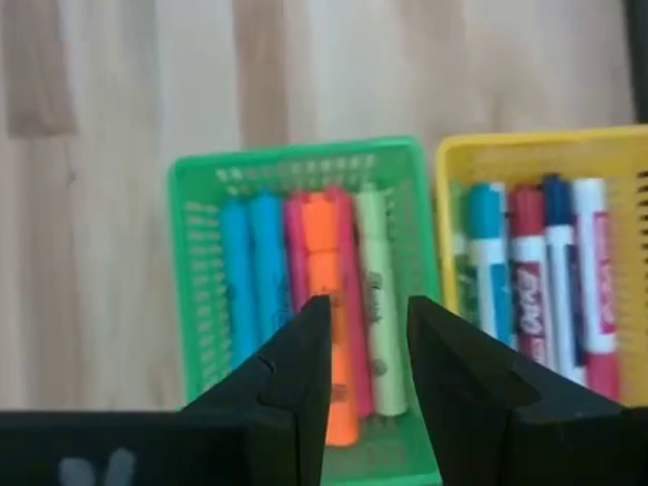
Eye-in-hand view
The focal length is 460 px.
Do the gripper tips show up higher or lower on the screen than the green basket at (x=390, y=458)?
higher
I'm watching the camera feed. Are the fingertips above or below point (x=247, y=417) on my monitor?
above
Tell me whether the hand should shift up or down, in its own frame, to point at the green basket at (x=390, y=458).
down
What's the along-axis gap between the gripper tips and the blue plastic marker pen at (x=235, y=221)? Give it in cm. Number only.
13.1
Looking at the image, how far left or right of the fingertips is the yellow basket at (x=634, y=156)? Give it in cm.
right 13.8
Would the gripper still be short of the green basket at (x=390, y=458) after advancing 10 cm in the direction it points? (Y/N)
N
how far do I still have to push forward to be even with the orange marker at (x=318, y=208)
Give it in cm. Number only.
12.1
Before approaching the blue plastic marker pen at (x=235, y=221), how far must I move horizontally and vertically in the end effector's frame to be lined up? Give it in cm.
left 5.7, down 2.4
